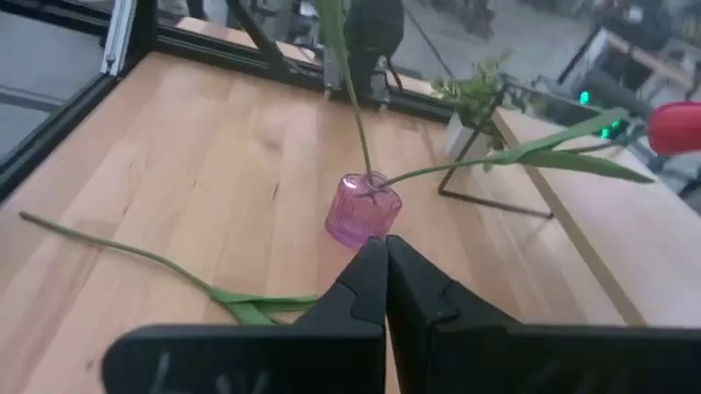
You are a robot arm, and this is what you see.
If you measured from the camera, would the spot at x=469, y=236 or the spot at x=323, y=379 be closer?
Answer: Should be the spot at x=323, y=379.
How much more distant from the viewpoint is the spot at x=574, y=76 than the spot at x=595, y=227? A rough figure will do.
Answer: Roughly 326 centimeters farther from the camera.
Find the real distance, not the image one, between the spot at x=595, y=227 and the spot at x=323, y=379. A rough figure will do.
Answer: Somewhere around 32 centimeters.
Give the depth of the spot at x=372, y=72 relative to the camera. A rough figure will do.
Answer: Close to 63 centimeters.
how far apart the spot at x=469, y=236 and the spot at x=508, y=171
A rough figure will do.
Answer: Straight line: 23 centimeters.
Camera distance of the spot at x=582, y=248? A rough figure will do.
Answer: About 27 centimeters from the camera.
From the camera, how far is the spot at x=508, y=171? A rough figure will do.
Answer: 63 centimeters or so.
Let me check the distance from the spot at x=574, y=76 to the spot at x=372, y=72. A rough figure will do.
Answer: Looks like 379 centimeters.
